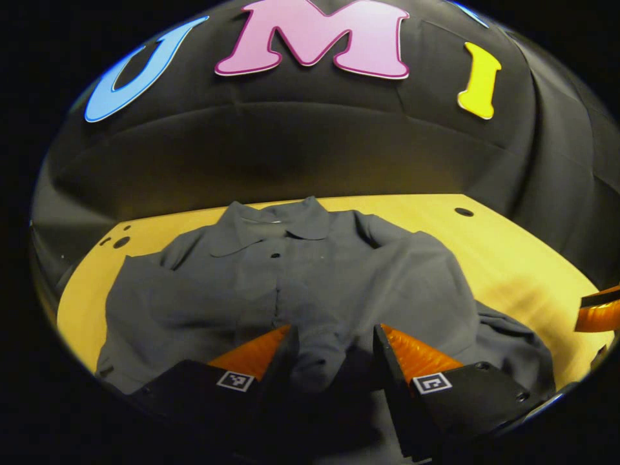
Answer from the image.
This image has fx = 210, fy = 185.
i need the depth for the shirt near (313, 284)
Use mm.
234 mm.
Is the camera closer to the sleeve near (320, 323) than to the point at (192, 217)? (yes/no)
Yes.
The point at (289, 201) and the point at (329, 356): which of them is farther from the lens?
The point at (289, 201).
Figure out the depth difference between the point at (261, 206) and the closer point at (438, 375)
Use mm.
389 mm.
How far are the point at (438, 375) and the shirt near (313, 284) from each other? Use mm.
186 mm.
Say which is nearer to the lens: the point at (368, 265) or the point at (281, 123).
The point at (368, 265).
